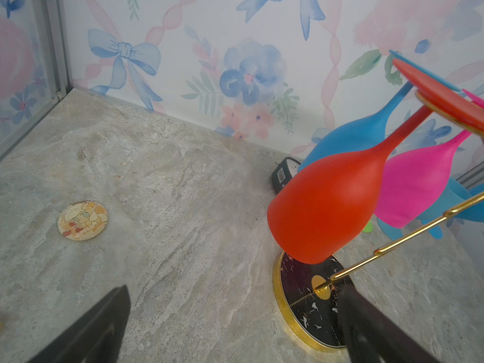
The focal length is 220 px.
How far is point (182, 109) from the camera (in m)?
0.550
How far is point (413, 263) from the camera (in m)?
0.518
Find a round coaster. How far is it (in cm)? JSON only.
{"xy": [83, 220], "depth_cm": 30.1}
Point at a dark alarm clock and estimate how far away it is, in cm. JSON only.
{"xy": [286, 170], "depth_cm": 47.3}
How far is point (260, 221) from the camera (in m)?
0.427
